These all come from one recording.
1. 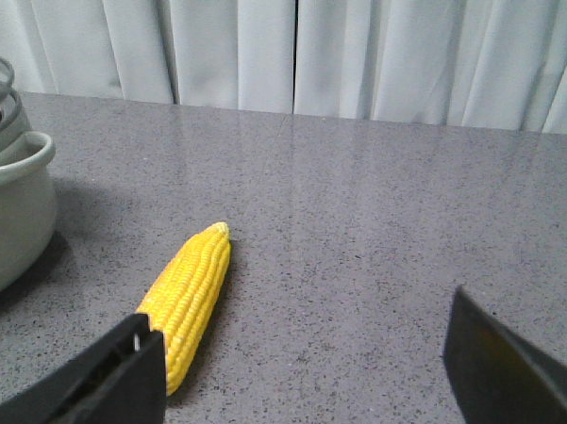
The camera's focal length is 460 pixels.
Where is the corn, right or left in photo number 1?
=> left
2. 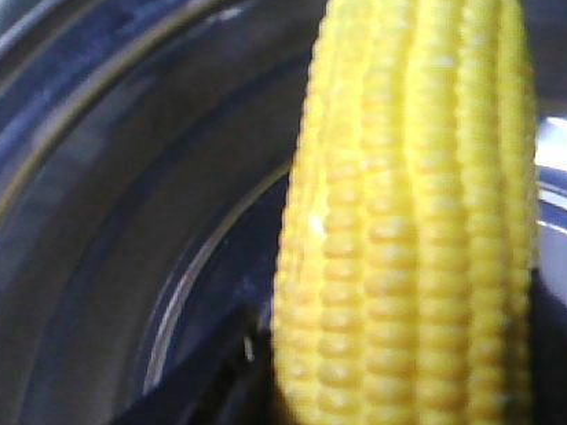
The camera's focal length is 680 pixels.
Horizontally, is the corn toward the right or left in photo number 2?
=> right
